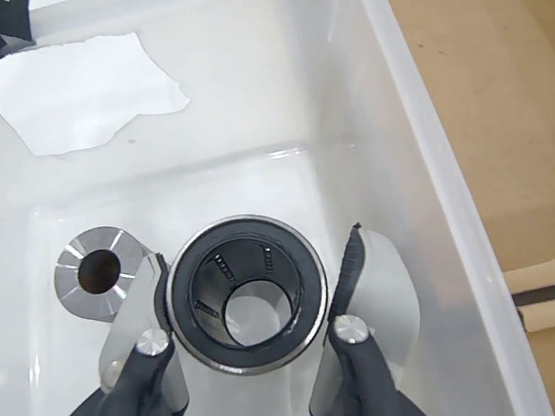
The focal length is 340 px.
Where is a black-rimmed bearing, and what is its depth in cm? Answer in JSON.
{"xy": [238, 260], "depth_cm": 12.5}
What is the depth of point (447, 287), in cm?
8.8
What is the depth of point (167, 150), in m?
0.182
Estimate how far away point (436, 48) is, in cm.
21.0
